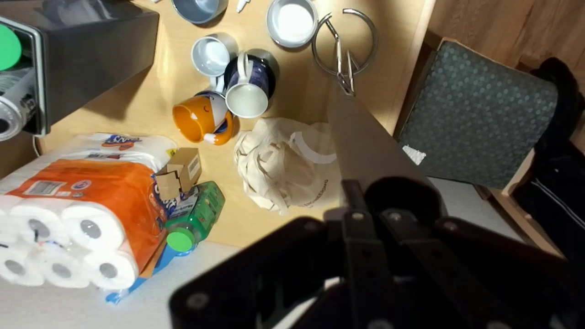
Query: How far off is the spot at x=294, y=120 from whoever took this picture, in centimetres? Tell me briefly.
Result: It's roughly 75.1 centimeters from the lens.
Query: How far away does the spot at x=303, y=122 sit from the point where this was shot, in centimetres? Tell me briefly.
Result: Looks like 79.5 centimeters.
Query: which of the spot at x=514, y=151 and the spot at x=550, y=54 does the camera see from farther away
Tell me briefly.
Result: Looks like the spot at x=550, y=54.
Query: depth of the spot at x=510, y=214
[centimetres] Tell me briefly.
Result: Looks like 118.1 centimeters.
